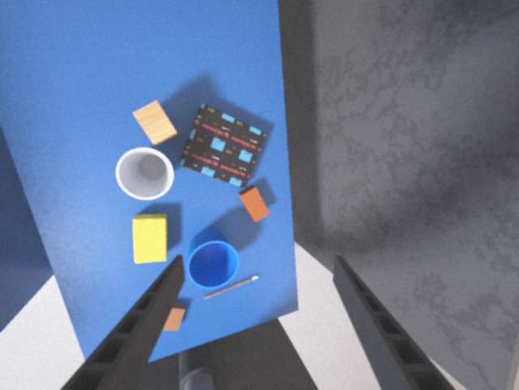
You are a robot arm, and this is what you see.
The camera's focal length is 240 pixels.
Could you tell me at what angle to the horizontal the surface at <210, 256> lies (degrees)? 0 degrees
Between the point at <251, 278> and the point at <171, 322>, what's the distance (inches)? 7.9 inches
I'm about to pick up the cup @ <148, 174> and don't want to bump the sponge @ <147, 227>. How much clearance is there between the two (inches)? 2.4 inches
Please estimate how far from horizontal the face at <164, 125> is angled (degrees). 0 degrees
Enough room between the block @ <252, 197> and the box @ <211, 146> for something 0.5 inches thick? no
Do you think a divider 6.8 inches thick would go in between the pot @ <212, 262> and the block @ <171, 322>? no
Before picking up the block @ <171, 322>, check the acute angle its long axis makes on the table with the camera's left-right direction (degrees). 70 degrees
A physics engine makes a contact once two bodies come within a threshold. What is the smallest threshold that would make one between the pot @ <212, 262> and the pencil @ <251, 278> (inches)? 2.5 inches
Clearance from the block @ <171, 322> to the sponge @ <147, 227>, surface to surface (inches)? 4.7 inches
